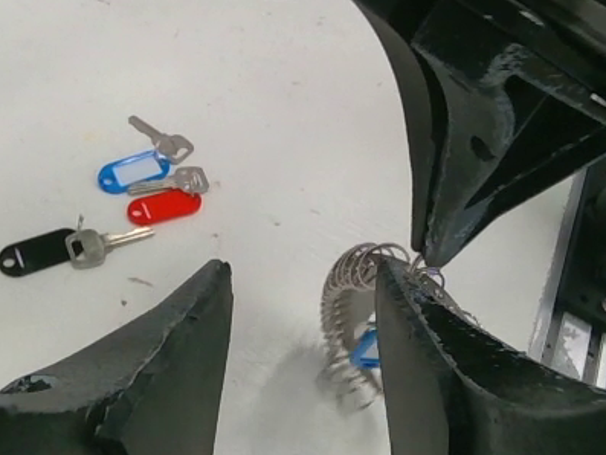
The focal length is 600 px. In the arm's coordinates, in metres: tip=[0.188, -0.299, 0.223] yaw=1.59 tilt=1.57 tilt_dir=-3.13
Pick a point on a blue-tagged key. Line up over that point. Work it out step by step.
Blue-tagged key: at (147, 165)
Where the gripper would land: (306, 270)
Error right in the picture ~ -0.068 m
Error up in the picture ~ 0.194 m
Picture right, in the arm's axes = (cos(yaw), sin(yaw)) = (cos(1.59), sin(1.59)) = (-0.019, 1.000)
Picture up, in the arm's axes = (-sin(yaw), cos(yaw)) = (-1.000, -0.019)
Move = error right * picture right + error up * picture up = -0.068 * (-0.019, 1.000) + 0.194 * (-1.000, -0.019) = (-0.193, -0.072) m
New position = tip + move = (0.188, -0.299) + (-0.193, -0.072) = (-0.005, -0.371) m
Length of the move = sqrt((-0.193)**2 + (-0.072)**2) = 0.206 m
Lined up to begin with (within 0.02 m)? 0.206 >= 0.02, so no
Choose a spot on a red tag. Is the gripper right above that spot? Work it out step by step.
Red tag: at (164, 206)
Where the gripper would land: (306, 270)
Error right in the picture ~ -0.052 m
Error up in the picture ~ 0.162 m
Picture right, in the arm's axes = (cos(yaw), sin(yaw)) = (cos(1.59), sin(1.59)) = (-0.019, 1.000)
Picture up, in the arm's axes = (-sin(yaw), cos(yaw)) = (-1.000, -0.019)
Move = error right * picture right + error up * picture up = -0.052 * (-0.019, 1.000) + 0.162 * (-1.000, -0.019) = (-0.161, -0.055) m
New position = tip + move = (0.188, -0.299) + (-0.161, -0.055) = (0.027, -0.354) m
Length of the move = sqrt((-0.161)**2 + (-0.055)**2) = 0.170 m
Lined up (within 0.02 m)? 0.170 >= 0.02, so no
